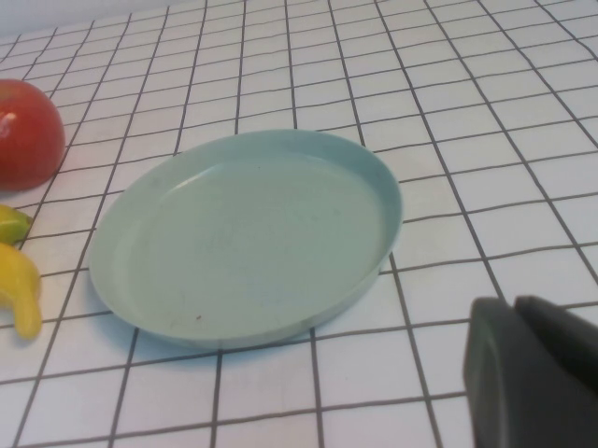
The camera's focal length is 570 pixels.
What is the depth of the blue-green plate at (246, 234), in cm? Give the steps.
Physical size: about 19.6 cm
Opposite edges: (90, 276), (402, 204)
Size in pixels = sqrt((402 - 90)^2 + (276 - 204)^2) = 320 px
Distance from the camera = focal length * physical size / size in pixels = 570 * 19.6 / 320 = 34.9 cm
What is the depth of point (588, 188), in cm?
36.4
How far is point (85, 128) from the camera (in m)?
0.530
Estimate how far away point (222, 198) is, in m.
0.407
